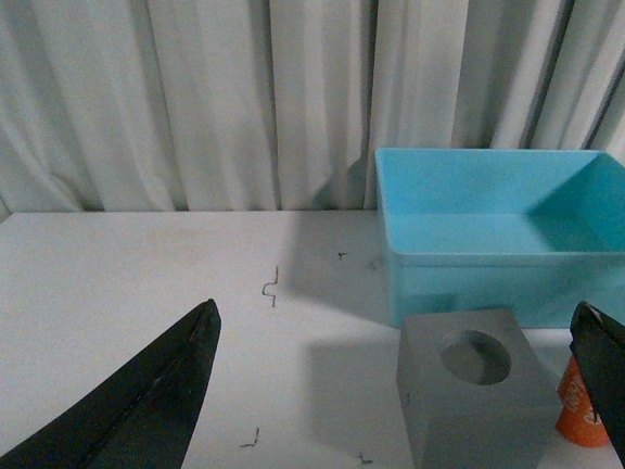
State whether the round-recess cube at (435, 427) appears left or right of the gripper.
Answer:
Right.
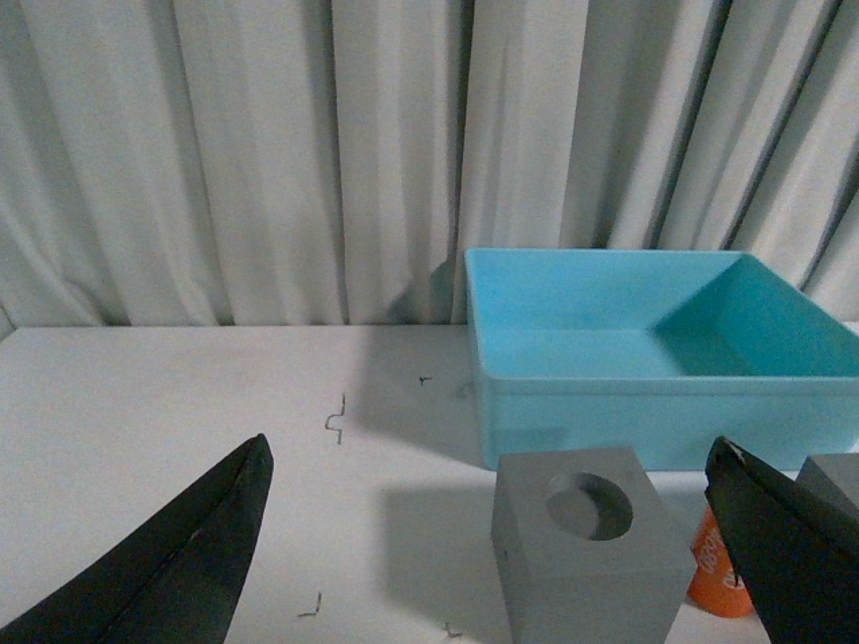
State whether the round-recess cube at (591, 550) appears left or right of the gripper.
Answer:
Right.
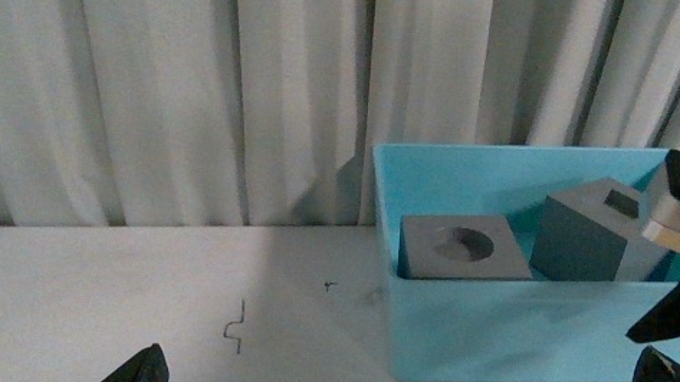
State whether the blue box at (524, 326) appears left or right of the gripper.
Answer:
Right.
